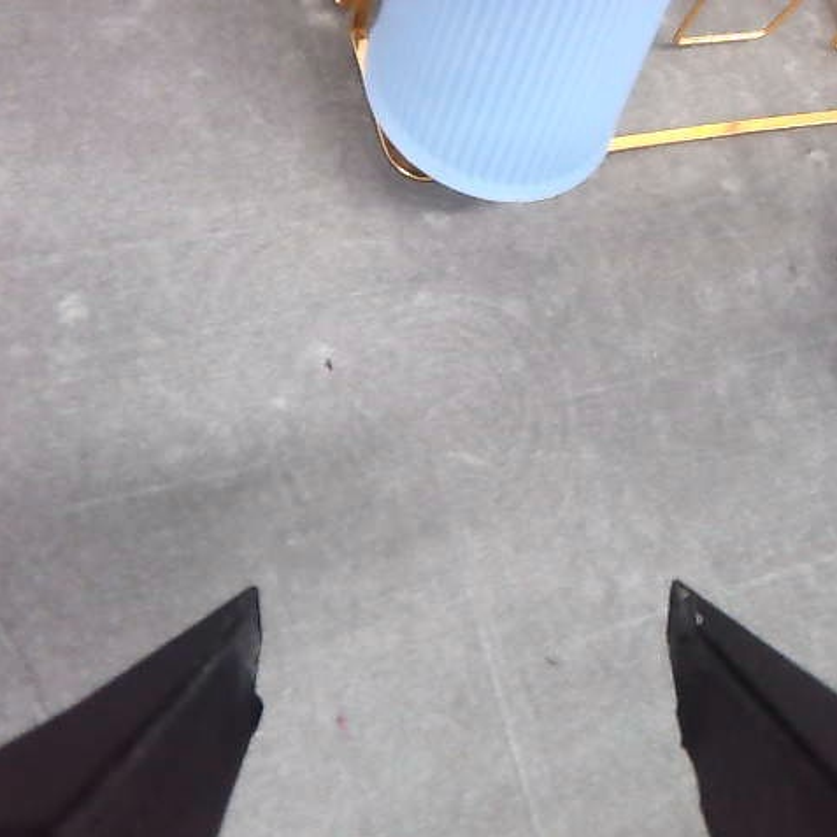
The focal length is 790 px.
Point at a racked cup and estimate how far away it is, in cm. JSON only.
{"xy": [499, 90], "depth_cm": 21.6}
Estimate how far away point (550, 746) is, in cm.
25.4
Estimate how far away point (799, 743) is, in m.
0.085
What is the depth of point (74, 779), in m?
0.076
